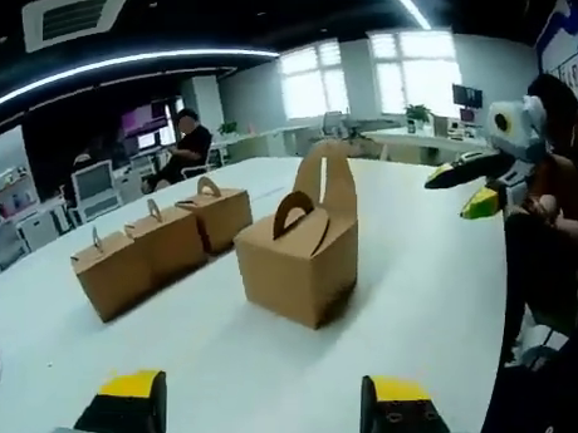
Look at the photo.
**Question:** Camera distance of the thin brown loop handle seen at [297, 200] in cm? Roughly is fine. Answer in a sentence.
**Answer:** The thin brown loop handle seen at [297, 200] lies at roughly 27 cm from the camera.

**Question:** Along whichever side is longest, how long is the brown cardboard gable box seen at [297, 262] in cm? Roughly is fine. Answer in a sentence.
**Answer:** A ruler laid along the brown cardboard gable box seen at [297, 262] would read about 16 cm.

**Question:** Let me know the depth of the brown paper box seen at [221, 210]. Measure in cm. Roughly is fine. Answer in a sentence.
**Answer:** The camera sees the brown paper box seen at [221, 210] at a depth of 42 cm.

**Question:** Estimate the distance from the camera to the brown cardboard gable box seen at [297, 262]. Measure in cm. Roughly is fine. Answer in a sentence.
**Answer:** The brown cardboard gable box seen at [297, 262] appears at a camera distance of 23 cm.

